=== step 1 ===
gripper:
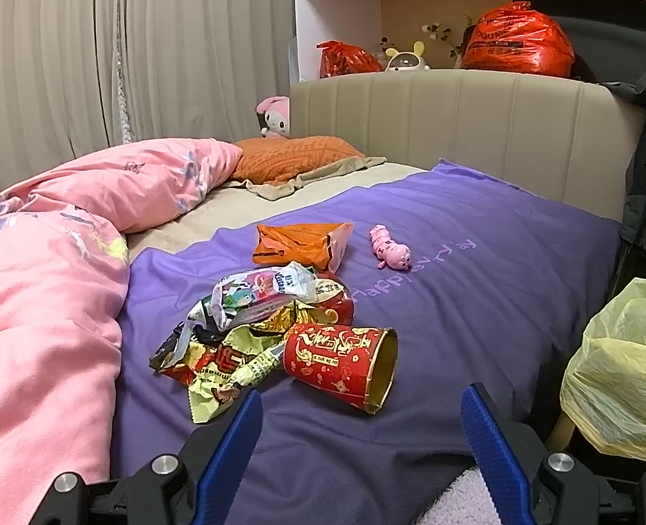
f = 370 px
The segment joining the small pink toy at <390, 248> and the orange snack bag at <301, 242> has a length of 132 mm.
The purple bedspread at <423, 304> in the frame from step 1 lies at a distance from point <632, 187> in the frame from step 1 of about 606 mm.
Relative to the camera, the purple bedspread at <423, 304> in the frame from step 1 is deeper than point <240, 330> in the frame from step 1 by 84 mm.
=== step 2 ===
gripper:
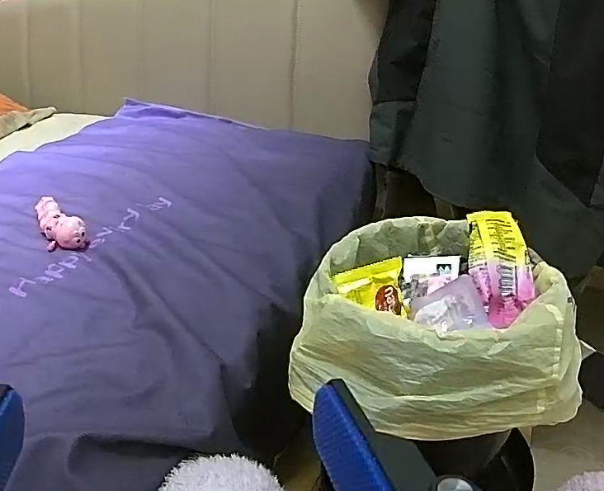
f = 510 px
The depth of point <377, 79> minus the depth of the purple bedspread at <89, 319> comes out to 464 mm.
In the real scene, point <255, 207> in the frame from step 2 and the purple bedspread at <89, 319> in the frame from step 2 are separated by 278 mm, point to point.
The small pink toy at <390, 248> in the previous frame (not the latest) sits 523 mm from the camera.
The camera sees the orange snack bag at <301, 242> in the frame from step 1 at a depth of 544 mm.
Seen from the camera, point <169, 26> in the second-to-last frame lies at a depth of 1723 mm.
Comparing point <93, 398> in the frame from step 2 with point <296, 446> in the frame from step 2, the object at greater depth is point <296, 446> in the frame from step 2.
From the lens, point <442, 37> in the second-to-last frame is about 1470 mm away.
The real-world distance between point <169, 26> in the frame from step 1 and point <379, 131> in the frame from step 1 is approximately 1577 mm.
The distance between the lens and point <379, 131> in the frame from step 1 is 1245 mm.
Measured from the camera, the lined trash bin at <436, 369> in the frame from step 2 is 327 mm away.
